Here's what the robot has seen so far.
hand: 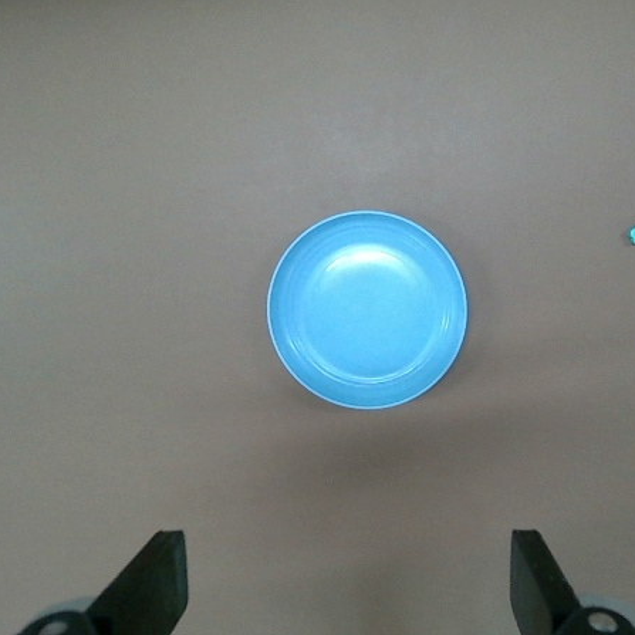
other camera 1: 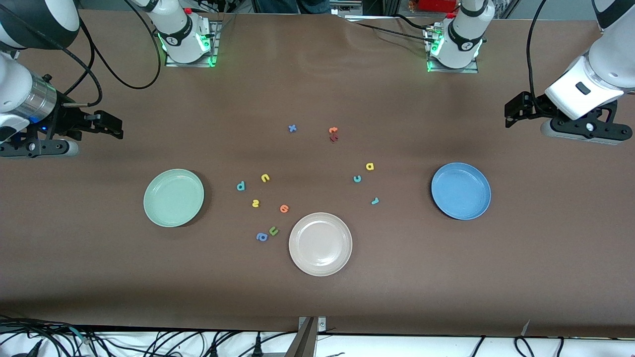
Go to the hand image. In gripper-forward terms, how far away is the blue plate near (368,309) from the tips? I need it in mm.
401 mm ahead.
